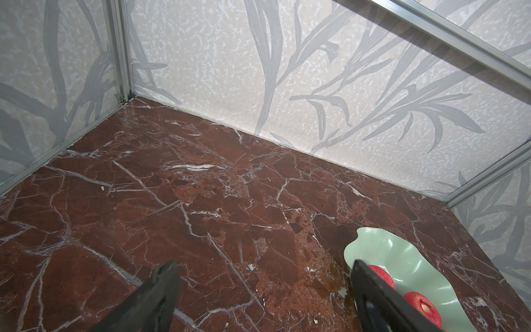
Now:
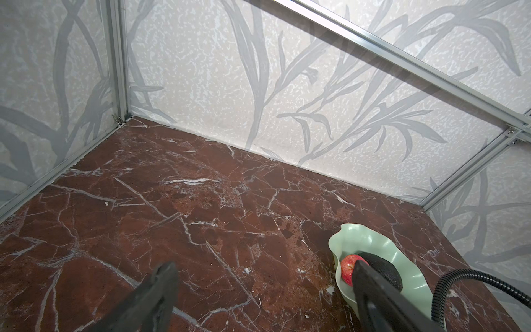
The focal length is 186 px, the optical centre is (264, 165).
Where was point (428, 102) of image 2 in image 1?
[467, 84]
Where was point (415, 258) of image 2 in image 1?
[438, 260]
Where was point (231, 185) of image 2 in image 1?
[237, 173]
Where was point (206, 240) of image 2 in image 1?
[208, 231]
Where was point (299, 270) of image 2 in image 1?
[308, 268]
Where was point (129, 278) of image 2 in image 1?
[122, 270]
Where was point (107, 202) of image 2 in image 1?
[103, 187]
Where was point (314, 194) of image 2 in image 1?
[327, 186]
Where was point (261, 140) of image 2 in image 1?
[271, 125]
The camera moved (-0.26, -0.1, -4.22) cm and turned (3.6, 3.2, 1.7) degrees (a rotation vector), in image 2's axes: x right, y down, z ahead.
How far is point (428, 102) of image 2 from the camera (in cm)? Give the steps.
Match in image 1: (467, 84)
Lens distortion: small, but non-square pixels can throw off triangulation
Depth ≈ 58.5 cm
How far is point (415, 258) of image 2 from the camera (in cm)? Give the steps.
Match in image 1: (438, 260)
Lens distortion: small, but non-square pixels can throw off triangulation
Depth ≈ 52.8 cm
